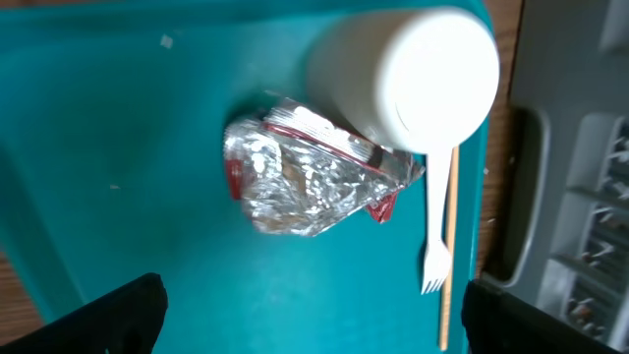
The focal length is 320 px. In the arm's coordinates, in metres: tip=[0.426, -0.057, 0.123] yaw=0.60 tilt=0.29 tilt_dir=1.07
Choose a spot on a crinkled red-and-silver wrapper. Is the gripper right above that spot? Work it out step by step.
Crinkled red-and-silver wrapper: at (309, 172)
Going straight down, the gripper lands at: (275, 192)
Error right in the picture: about 0.018 m
Error up in the picture: about 0.010 m
Picture right, in the arm's axes = (cos(yaw), sin(yaw)) = (cos(0.60), sin(0.60)) = (0.825, 0.565)
Picture up, in the arm's axes = (-sin(yaw), cos(yaw)) = (-0.565, 0.825)
Move = error right * picture right + error up * picture up = 0.018 * (0.825, 0.565) + 0.010 * (-0.565, 0.825) = (0.009, 0.018) m
Target = tip + move = (0.426, -0.057) + (0.009, 0.018) = (0.435, -0.039) m
Distance to move = sqrt(0.009^2 + 0.018^2) = 0.02012 m
Lined up (within 0.02 m)? 0.02012 >= 0.02, so no
